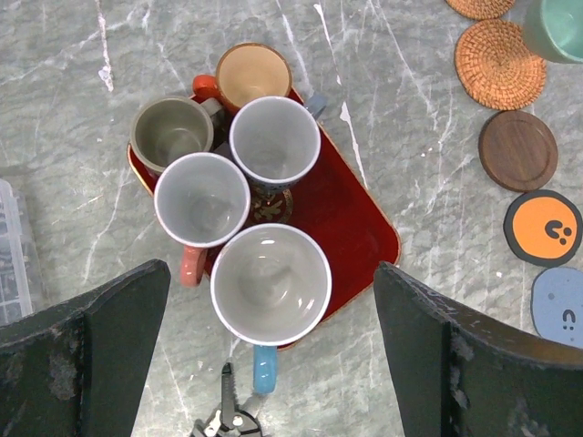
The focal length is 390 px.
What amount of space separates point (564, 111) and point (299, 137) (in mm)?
331

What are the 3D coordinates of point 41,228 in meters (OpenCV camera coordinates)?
(-0.226, 0.009, 0.348)

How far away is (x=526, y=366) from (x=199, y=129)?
32.8 centimetres

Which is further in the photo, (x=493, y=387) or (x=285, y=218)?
(x=285, y=218)

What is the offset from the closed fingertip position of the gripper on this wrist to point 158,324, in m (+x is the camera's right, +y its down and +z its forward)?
(-0.038, 0.019, -0.012)

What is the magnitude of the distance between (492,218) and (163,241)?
0.333 m

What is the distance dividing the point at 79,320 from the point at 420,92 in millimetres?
415

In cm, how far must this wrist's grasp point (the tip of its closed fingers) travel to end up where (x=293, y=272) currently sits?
20.4

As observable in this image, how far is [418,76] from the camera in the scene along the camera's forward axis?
425mm

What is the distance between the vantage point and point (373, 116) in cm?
41.1

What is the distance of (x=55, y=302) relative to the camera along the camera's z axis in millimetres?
342

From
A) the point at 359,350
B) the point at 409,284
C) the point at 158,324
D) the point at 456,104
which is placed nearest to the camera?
the point at 409,284

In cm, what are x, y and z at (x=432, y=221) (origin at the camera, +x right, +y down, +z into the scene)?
(14.3, 0.3, 40.3)

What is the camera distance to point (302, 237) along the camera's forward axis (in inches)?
10.75

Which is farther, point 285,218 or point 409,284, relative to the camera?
point 285,218

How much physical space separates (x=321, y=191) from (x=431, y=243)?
124 millimetres

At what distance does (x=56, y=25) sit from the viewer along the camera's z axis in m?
0.376

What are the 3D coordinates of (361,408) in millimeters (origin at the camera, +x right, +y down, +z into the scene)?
(65, 178, 366)

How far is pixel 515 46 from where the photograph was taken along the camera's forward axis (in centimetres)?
44.2

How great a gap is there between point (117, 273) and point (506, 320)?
38.3 cm

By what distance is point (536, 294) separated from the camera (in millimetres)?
405

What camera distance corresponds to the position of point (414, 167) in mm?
409

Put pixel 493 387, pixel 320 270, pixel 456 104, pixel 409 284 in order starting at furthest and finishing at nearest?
pixel 456 104 > pixel 320 270 > pixel 409 284 > pixel 493 387

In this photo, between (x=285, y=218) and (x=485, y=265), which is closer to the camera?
(x=285, y=218)

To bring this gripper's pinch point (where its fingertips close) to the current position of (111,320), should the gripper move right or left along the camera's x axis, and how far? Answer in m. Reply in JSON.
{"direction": "left", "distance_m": 0.038}

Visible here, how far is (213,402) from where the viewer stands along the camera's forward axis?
348mm

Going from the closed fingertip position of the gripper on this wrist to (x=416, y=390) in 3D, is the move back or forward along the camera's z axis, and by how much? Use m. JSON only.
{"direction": "back", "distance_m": 0.047}
